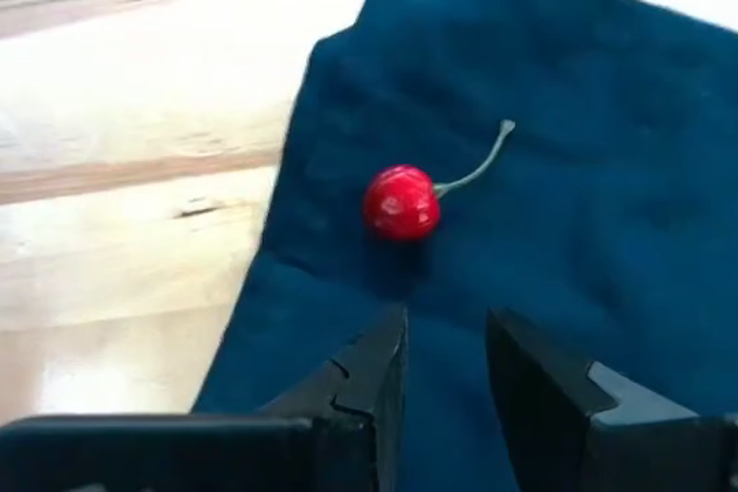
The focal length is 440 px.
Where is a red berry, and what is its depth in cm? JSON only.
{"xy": [402, 207], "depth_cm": 12.5}
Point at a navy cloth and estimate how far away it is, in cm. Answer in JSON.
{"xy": [645, 227], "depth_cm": 13.1}
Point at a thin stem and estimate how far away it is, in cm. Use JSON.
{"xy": [444, 186], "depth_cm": 13.5}
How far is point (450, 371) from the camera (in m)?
0.123
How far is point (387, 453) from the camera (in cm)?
7.6
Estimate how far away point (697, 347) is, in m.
0.122
